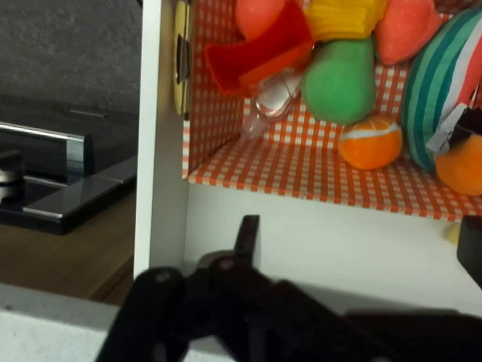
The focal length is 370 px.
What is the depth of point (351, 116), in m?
0.295
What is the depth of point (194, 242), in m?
0.412
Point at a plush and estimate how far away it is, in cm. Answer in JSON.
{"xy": [445, 74], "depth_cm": 27.8}
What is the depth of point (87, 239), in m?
0.410
